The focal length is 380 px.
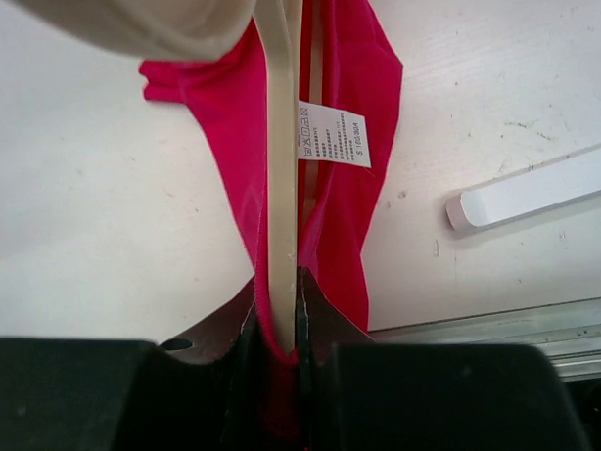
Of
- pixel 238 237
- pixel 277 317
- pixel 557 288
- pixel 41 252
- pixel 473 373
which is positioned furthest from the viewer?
pixel 41 252

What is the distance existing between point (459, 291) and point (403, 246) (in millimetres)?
57

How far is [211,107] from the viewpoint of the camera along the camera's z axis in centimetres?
35.4

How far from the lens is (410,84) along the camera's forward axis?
0.324 metres

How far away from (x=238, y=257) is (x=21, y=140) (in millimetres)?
293

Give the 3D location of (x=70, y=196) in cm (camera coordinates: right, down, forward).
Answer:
(-24.4, -3.1, 40.6)

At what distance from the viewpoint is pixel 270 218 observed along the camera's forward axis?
0.104m

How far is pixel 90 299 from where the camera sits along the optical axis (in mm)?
394

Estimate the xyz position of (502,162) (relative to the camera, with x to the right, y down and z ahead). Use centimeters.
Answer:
(16.0, -5.0, 30.2)

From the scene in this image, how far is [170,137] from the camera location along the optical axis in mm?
380

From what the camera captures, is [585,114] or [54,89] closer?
[585,114]

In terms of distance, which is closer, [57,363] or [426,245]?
[57,363]

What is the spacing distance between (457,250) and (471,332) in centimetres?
6.6

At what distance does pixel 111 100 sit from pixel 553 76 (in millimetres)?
407

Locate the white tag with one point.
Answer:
(333, 135)

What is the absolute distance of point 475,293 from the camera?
30.2 cm

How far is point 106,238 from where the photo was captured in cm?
39.3

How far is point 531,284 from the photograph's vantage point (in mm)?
292
